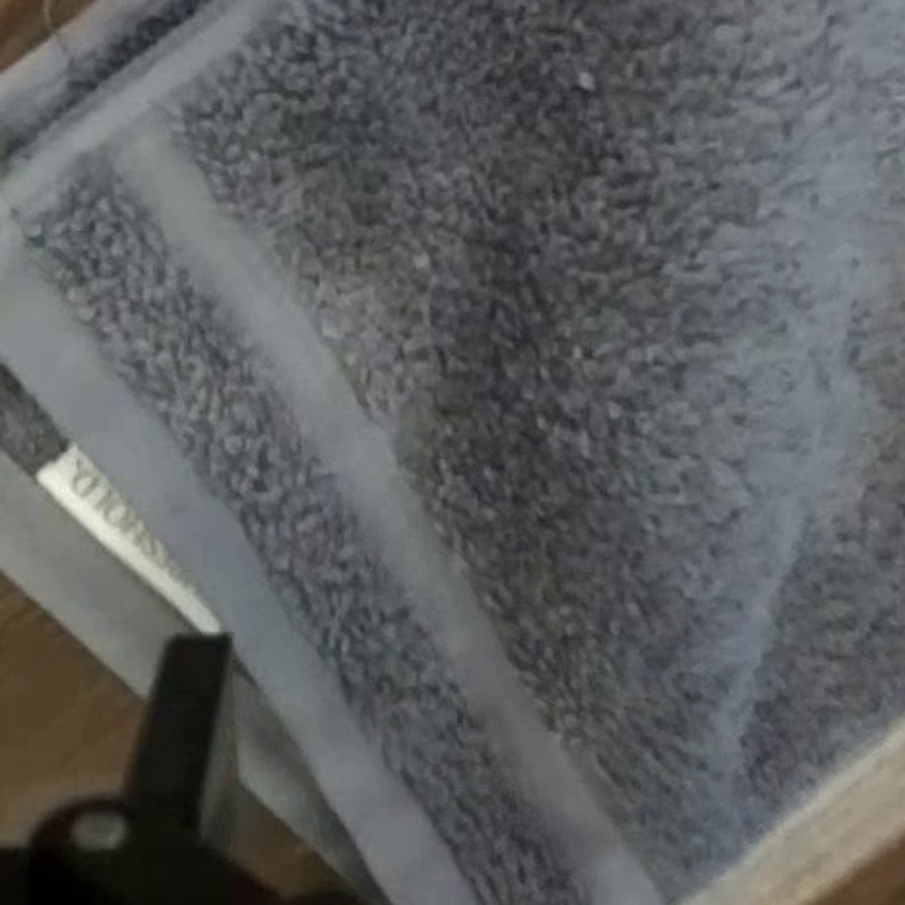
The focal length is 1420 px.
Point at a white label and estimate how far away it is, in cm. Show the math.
Location: (72, 481)
Endpoints: (54, 462), (220, 628)
Size in the image = √((220 - 54)² + (628 - 462)²) = 235 px
True size ≈ 3.7 cm
Distance from the camera = focal length · true size / size in the image = 1420 · 3.7 / 235 = 22.4 cm
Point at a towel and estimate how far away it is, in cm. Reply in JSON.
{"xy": [582, 274], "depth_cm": 21.9}
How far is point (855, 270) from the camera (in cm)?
23.0
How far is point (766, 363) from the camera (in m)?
0.230
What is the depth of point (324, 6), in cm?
20.2
